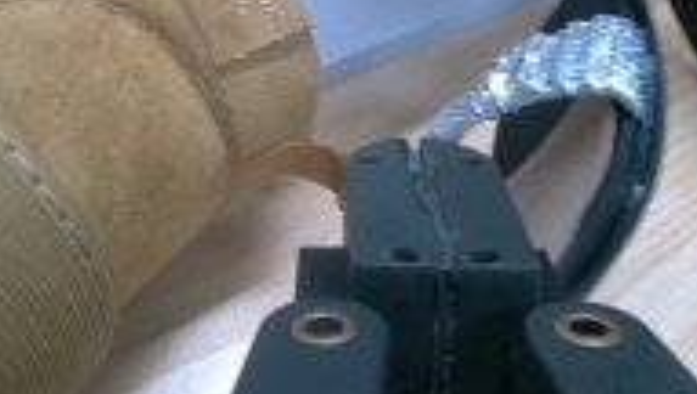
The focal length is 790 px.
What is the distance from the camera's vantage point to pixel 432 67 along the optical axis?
1.151 feet

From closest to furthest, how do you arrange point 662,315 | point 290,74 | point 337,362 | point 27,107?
1. point 337,362
2. point 27,107
3. point 290,74
4. point 662,315

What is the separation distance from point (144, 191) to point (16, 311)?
0.146 ft

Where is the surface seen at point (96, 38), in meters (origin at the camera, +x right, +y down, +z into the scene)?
(-0.063, -0.040, 0.201)

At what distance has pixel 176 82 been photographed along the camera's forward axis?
20.8 centimetres

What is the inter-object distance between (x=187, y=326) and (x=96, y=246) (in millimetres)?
66

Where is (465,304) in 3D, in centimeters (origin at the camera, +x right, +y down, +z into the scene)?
(1.3, 1.2, 8.7)

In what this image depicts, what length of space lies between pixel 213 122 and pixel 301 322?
14.5cm

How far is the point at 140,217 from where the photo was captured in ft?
0.657

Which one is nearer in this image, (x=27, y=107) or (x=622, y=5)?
(x=27, y=107)

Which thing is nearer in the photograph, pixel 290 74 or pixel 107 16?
pixel 107 16

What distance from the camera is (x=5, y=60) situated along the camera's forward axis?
0.190 m

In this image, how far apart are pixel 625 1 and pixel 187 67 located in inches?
5.10

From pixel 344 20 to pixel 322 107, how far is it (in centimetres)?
4.8

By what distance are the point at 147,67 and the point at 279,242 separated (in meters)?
0.090

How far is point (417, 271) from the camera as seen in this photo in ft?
0.286

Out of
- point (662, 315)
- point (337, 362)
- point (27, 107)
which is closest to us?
point (337, 362)

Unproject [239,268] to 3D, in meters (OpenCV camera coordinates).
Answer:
(-0.037, 0.024, 0.265)

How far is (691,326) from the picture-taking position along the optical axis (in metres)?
0.284

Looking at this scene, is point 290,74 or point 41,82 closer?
point 41,82

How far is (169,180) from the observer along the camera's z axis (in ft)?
0.678

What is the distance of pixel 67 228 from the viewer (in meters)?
0.183

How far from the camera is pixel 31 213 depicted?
0.174 meters
